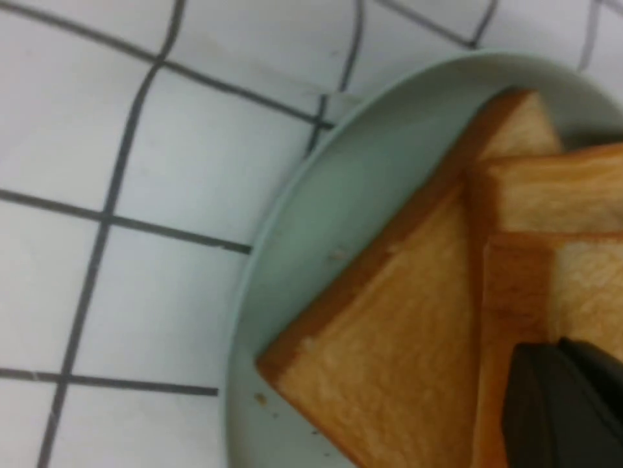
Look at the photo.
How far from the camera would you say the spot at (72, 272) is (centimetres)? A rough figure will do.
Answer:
14
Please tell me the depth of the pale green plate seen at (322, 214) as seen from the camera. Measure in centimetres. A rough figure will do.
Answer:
17
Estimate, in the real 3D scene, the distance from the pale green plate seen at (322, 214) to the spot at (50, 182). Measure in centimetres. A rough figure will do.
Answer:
7
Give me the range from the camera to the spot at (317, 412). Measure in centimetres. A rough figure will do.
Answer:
15
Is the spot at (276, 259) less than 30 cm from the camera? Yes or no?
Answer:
Yes.
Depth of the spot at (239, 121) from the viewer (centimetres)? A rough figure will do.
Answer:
16
